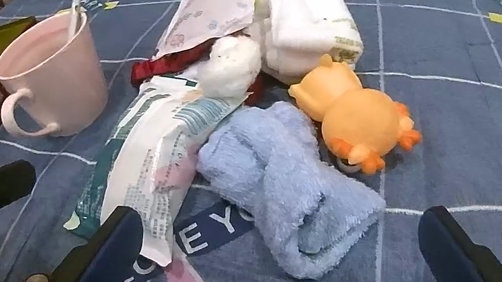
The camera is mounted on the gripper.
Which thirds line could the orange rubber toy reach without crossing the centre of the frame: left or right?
Right
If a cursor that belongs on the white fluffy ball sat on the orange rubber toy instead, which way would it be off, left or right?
Right
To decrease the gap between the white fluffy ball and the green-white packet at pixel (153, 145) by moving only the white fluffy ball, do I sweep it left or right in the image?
Left
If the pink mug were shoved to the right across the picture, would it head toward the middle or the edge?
The middle
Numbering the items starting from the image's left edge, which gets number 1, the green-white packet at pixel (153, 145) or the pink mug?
The pink mug
